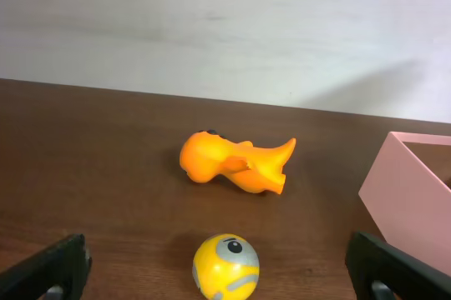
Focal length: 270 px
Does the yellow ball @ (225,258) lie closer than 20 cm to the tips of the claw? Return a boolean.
True
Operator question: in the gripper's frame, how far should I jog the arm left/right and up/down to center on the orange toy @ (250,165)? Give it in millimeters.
Right: 34 mm, down: 85 mm
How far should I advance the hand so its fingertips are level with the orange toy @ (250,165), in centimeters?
21.0 cm
